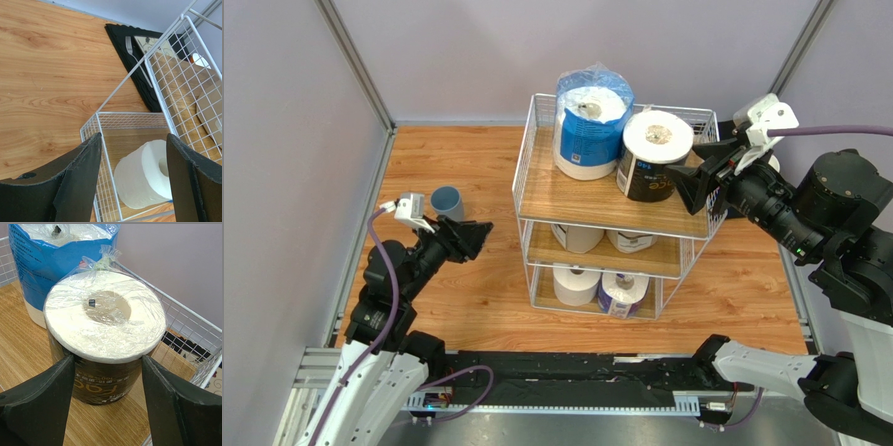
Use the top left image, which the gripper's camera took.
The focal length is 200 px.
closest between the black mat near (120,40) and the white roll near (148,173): The white roll.
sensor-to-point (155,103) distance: 0.606 metres.
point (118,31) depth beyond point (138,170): 0.344 metres.
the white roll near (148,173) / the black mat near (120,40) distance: 0.482 metres.
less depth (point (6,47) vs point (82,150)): Point (82,150).
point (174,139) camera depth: 0.123 metres.
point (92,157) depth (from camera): 0.115 metres.
